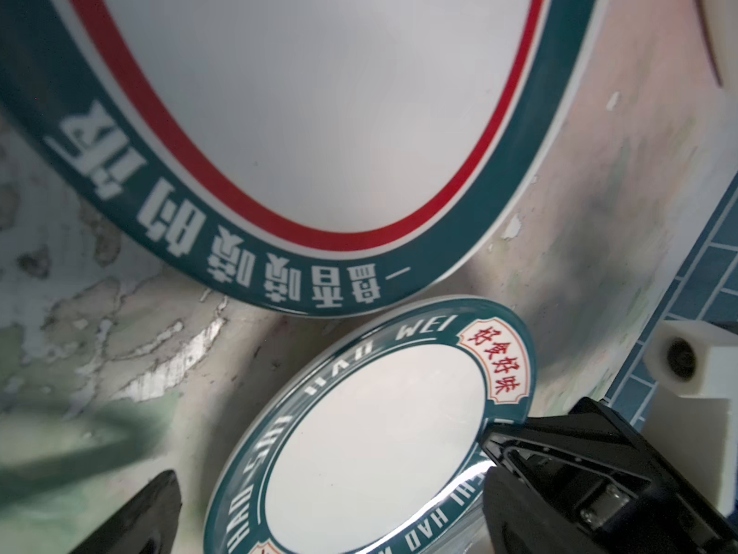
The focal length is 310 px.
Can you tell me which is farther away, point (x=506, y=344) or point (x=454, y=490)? point (x=454, y=490)
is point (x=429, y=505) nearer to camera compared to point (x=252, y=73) nope
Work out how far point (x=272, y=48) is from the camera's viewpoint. about 7.7 cm
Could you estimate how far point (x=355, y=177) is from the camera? about 10.3 cm
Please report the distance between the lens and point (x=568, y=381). about 41.3 cm
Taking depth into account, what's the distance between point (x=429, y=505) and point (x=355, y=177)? about 20.9 cm
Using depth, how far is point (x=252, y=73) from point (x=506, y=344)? about 14.9 cm
